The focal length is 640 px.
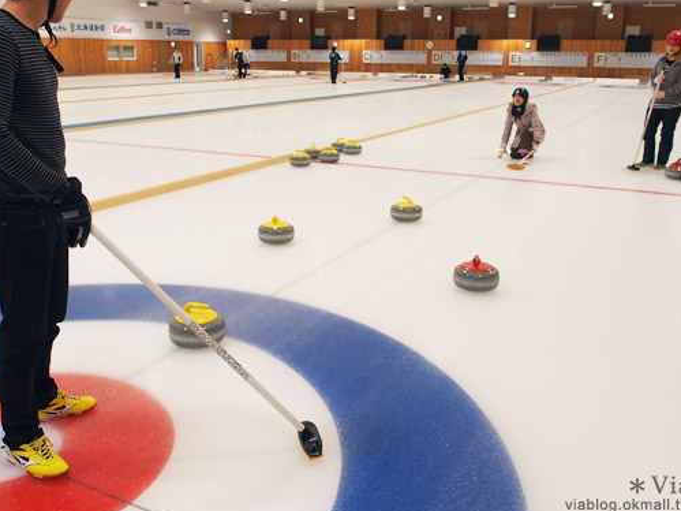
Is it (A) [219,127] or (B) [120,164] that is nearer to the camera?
(B) [120,164]

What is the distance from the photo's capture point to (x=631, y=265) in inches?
187

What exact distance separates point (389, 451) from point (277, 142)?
8.38 metres

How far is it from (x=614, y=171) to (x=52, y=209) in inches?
310

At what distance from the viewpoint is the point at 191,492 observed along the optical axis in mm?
2193

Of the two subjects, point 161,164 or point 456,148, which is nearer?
point 161,164

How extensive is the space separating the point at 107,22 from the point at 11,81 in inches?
1530

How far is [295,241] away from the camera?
5203 mm

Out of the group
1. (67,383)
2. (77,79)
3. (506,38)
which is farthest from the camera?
(506,38)

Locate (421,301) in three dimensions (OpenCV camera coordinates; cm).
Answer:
(49, 28, 401)

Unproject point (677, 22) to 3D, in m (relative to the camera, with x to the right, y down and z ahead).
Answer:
(20.31, -14.05, 40.05)

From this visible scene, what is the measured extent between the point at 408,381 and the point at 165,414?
111 cm

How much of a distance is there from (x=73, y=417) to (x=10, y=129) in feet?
4.16

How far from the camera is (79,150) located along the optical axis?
9142 mm

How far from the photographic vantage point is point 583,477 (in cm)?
237

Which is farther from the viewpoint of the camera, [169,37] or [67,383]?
[169,37]

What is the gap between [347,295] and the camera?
407 cm

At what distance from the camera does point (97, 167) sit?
7942mm

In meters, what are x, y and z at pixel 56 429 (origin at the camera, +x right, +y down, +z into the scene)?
(-1.14, 0.70, 2.53)

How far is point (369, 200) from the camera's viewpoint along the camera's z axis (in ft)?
21.7

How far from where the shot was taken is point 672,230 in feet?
18.7

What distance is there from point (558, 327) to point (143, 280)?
7.91 feet

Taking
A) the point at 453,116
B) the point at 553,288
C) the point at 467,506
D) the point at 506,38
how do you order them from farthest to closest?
the point at 506,38
the point at 453,116
the point at 553,288
the point at 467,506
